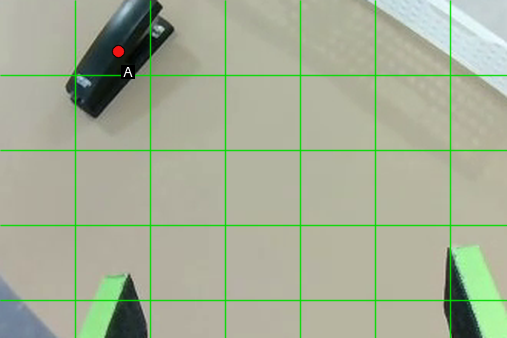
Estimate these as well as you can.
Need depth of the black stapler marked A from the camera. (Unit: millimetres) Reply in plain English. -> The distance between the camera and the black stapler marked A comes out to 483 mm.
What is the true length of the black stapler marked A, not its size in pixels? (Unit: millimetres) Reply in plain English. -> Measured along its longest side, the black stapler marked A is about 117 mm.
